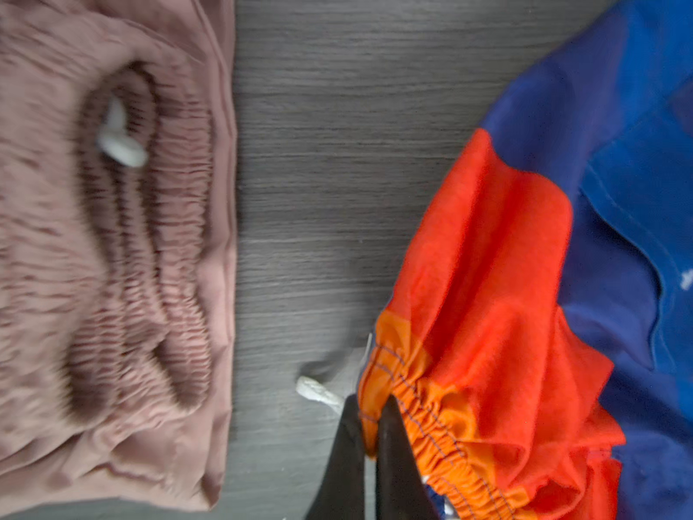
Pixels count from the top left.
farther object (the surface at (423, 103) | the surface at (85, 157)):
the surface at (423, 103)
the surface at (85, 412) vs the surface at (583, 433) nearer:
the surface at (85, 412)
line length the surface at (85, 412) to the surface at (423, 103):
19.2 cm
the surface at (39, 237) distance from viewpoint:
10.4 cm
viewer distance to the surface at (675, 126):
13.8 cm
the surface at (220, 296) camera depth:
14.7 cm
